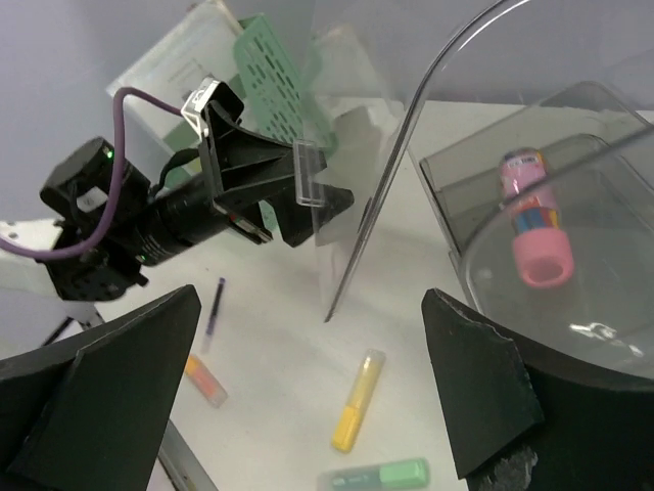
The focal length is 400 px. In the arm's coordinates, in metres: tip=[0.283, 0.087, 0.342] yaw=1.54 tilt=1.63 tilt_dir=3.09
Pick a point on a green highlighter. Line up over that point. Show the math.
Green highlighter: at (405, 475)
Spot straight below the gripper: (476, 488)
Gap right in the image ≈ -0.062 m
Gap up in the image ≈ 0.015 m
Image right, in the arm's axes = (cos(yaw), sin(yaw)) = (cos(1.54), sin(1.54)) = (0.031, 1.000)
Image up, in the arm's axes = (-sin(yaw), cos(yaw)) = (-1.000, 0.031)
Move = gap right × image right + gap up × image up = -0.062 × (0.031, 1.000) + 0.015 × (-1.000, 0.031) = (-0.017, -0.062) m
Target = tip + move = (0.283, 0.087) + (-0.017, -0.062) = (0.266, 0.025) m
Length of the move = √((-0.017)² + (-0.062)²) = 0.064 m
Already lined up (within 0.02 m)? 0.064 ≥ 0.02, so no
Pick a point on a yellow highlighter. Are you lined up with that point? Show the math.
Yellow highlighter: at (355, 409)
Spot straight below the gripper: (476, 488)
Gap right in the image ≈ -0.111 m
Gap up in the image ≈ 0.086 m
Image right, in the arm's axes = (cos(yaw), sin(yaw)) = (cos(1.54), sin(1.54)) = (0.031, 1.000)
Image up, in the arm's axes = (-sin(yaw), cos(yaw)) = (-1.000, 0.031)
Move = gap right × image right + gap up × image up = -0.111 × (0.031, 1.000) + 0.086 × (-1.000, 0.031) = (-0.089, -0.108) m
Target = tip + move = (0.283, 0.087) + (-0.089, -0.108) = (0.194, -0.021) m
Length of the move = √((-0.089)² + (-0.108)²) = 0.140 m
Lined up (within 0.02 m)? 0.140 ≥ 0.02, so no
